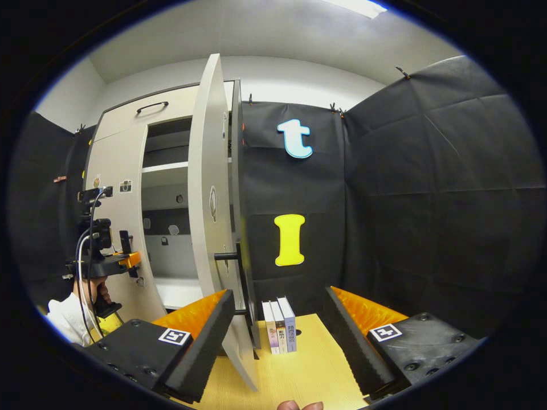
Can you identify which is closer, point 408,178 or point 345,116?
point 408,178

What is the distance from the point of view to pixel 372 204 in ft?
1.057

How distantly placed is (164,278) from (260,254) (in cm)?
20.2

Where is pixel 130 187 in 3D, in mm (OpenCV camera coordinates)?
(-162, -24, 159)

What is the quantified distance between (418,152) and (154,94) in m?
0.405

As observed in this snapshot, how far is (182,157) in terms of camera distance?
28.1 centimetres

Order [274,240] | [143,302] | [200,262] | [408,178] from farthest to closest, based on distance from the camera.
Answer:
1. [274,240]
2. [408,178]
3. [143,302]
4. [200,262]

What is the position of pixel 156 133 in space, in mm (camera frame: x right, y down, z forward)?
(-157, -111, 193)

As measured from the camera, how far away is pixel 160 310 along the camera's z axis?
16.0 cm

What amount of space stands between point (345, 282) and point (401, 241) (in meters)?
0.197

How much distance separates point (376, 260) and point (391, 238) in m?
0.061

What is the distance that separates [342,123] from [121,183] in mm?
529

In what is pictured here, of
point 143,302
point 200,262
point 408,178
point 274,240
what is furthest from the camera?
point 274,240

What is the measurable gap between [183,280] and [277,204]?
25.3 centimetres

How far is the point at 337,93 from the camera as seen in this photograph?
49.6cm

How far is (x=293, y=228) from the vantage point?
1.272 ft

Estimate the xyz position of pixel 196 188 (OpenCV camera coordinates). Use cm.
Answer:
(-3.0, -0.7, 6.8)

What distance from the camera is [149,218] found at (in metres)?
0.270

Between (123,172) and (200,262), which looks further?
(123,172)

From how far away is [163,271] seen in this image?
0.878ft

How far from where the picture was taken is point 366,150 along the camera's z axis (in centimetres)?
34.6

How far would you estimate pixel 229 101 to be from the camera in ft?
0.602
